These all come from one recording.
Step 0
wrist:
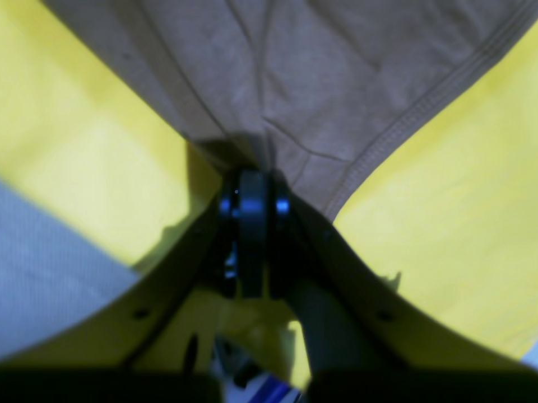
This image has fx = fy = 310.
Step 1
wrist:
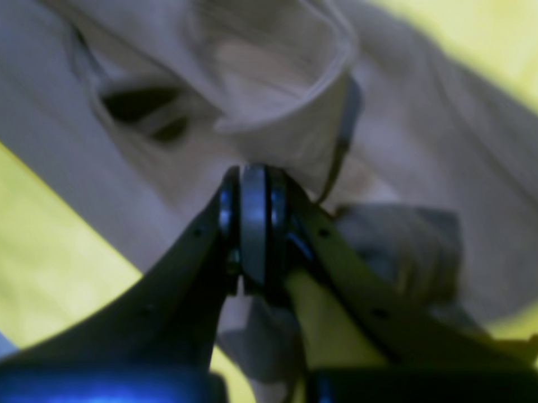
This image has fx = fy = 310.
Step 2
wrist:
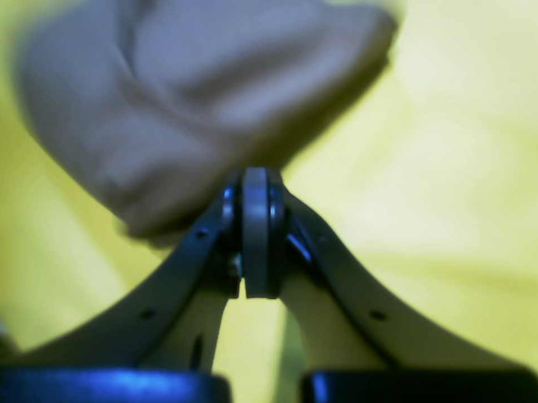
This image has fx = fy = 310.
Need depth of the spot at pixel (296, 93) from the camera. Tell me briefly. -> Maybe 0.216 m.
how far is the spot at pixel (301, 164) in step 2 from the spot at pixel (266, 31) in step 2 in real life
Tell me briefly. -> Roughly 0.098 m.
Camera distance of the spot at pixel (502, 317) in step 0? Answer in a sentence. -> It's roughly 0.217 m from the lens.
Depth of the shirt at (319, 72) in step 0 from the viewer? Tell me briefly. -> 0.127 m.
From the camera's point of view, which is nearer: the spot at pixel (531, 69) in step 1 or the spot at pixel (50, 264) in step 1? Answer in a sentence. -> That would be the spot at pixel (531, 69) in step 1.
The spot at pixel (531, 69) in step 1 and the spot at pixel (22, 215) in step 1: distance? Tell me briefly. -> Just about 0.304 m.
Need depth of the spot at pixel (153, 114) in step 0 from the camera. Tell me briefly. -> Somewhere near 0.120 m.
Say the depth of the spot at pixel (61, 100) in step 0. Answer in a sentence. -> It's roughly 0.111 m from the lens.
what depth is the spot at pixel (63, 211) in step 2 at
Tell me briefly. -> Roughly 0.240 m.
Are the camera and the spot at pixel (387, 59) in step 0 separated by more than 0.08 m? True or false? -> True
